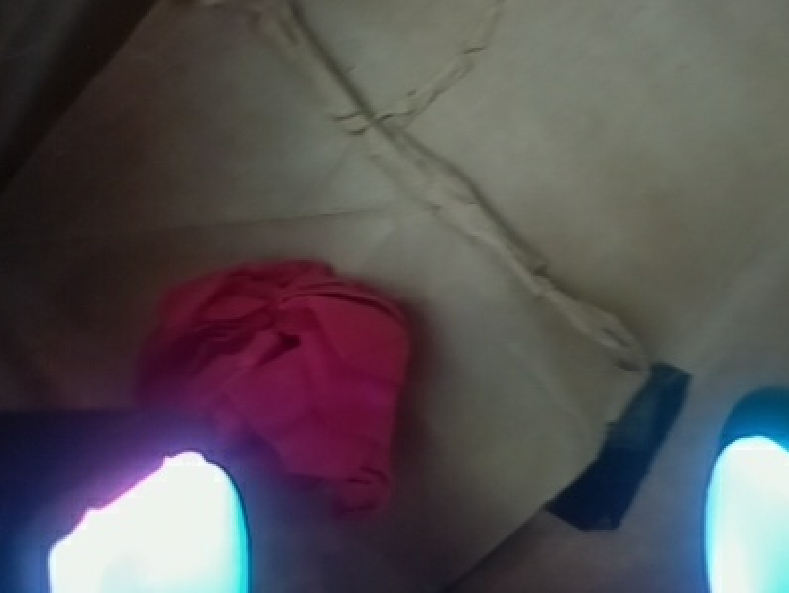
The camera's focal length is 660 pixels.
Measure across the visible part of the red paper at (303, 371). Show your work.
True size ~ 6.1 cm
Edges: (166, 298), (396, 421)
Apparent size = sqrt((396 - 166)**2 + (421 - 298)**2) = 261 px
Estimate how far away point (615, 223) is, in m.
0.179
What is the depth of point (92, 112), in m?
0.165
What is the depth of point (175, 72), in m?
0.166
